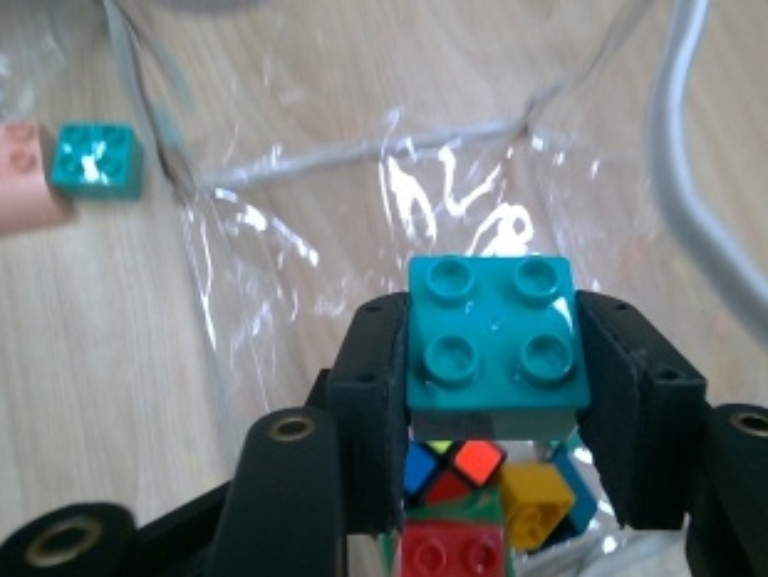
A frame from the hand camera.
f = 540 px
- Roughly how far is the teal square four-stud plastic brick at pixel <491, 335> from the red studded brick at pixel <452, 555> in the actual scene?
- 9.3cm
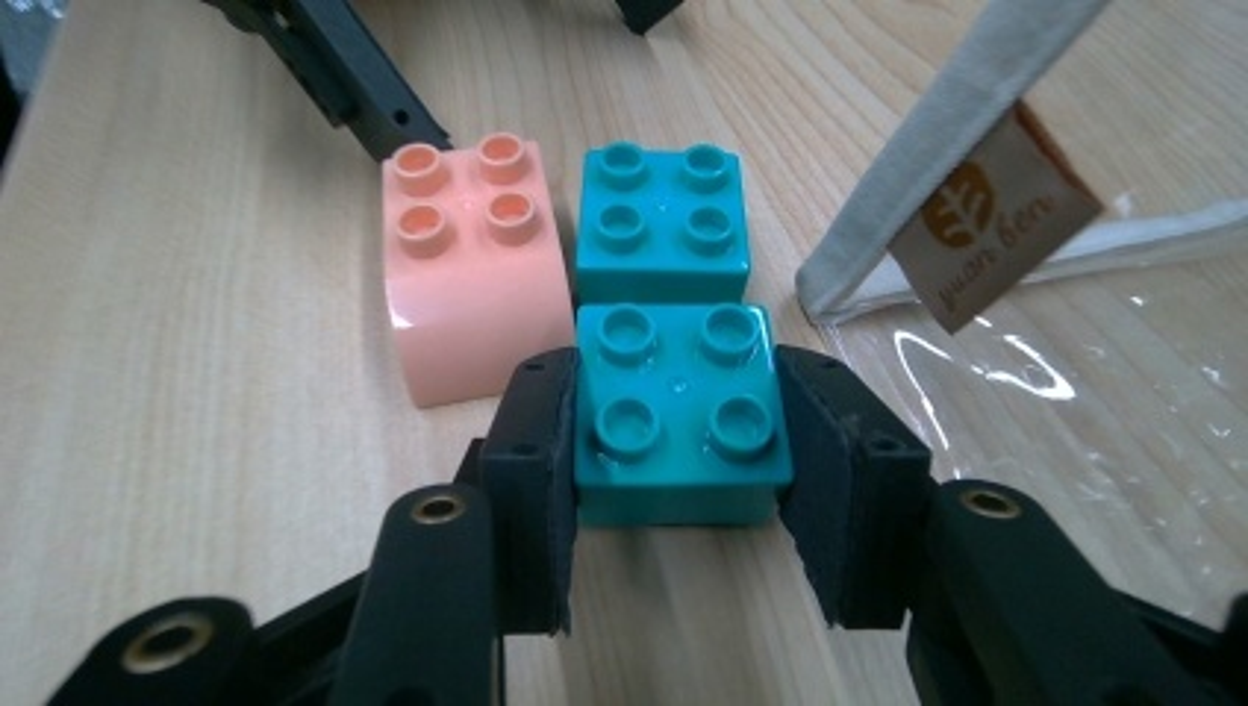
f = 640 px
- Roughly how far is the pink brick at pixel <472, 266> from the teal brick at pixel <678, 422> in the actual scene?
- 4.9cm
